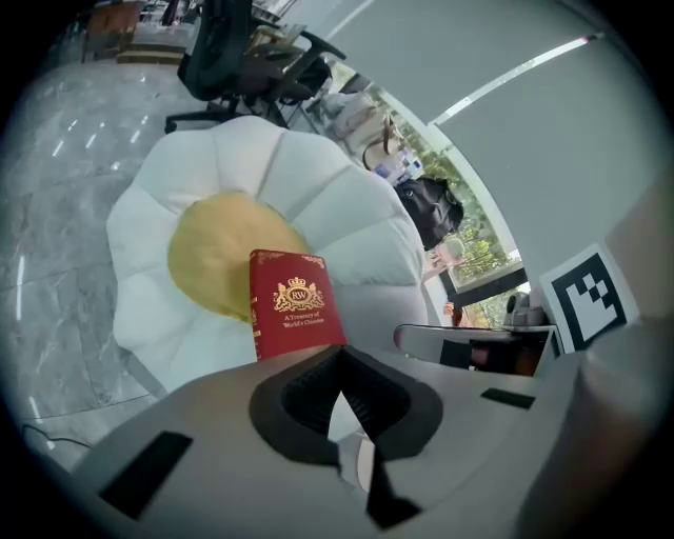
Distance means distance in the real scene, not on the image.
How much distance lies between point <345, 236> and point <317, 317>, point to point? ~27.5 cm
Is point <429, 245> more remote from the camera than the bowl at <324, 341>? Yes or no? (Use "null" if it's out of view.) null
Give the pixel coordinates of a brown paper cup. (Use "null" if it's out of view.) null
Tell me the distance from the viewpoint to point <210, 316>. ~25.1 cm
